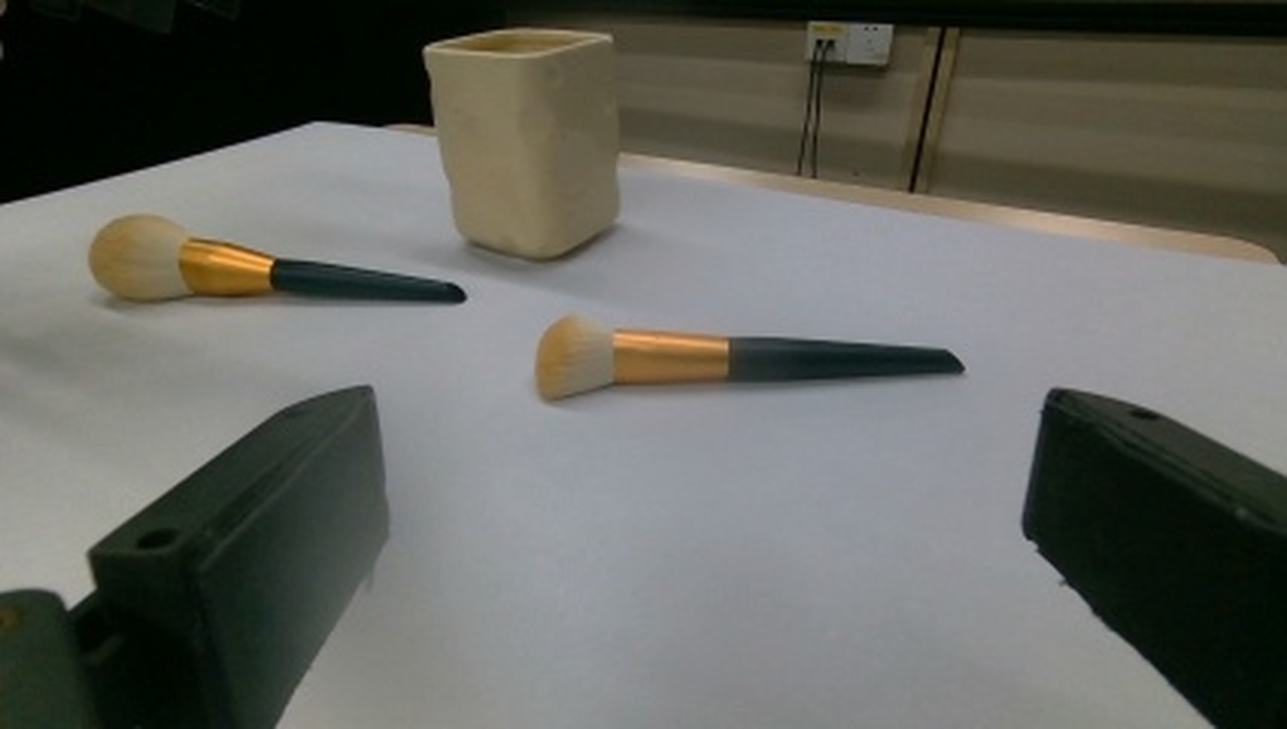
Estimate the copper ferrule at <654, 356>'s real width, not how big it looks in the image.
1.9 centimetres

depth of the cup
31.4 centimetres

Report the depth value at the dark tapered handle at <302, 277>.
33.7 centimetres

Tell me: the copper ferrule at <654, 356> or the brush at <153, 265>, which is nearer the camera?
the copper ferrule

